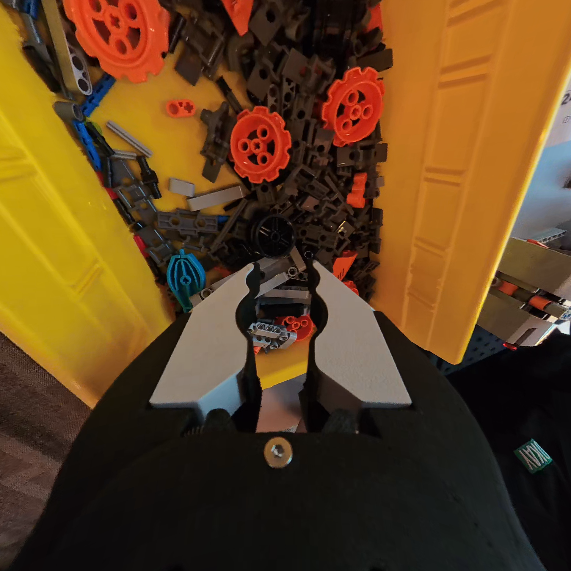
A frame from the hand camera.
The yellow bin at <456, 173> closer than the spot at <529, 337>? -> yep
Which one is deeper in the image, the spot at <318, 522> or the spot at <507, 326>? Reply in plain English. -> Depth comparison of the spot at <507, 326> and the spot at <318, 522>: the farther is the spot at <507, 326>.
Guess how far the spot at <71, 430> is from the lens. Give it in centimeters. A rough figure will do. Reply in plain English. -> The distance from the camera to the spot at <71, 430> comes out to 113 centimeters.
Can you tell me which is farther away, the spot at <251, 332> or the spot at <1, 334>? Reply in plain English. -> Given the spot at <251, 332> and the spot at <1, 334>, the farther one from the lens is the spot at <1, 334>.
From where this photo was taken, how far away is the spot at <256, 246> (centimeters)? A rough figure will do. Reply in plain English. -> The range from the camera to the spot at <256, 246> is 17 centimeters.
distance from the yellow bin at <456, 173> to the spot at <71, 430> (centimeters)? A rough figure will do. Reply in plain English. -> Between the yellow bin at <456, 173> and the spot at <71, 430>, the distance is 166 centimeters.
